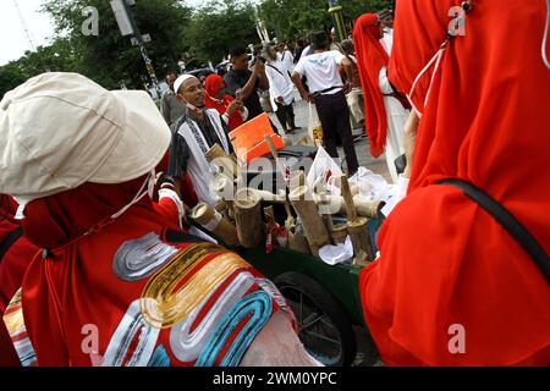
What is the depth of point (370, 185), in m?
2.580
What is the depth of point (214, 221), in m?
2.463
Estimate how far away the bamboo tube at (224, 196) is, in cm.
270.6
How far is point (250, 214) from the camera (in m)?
2.445
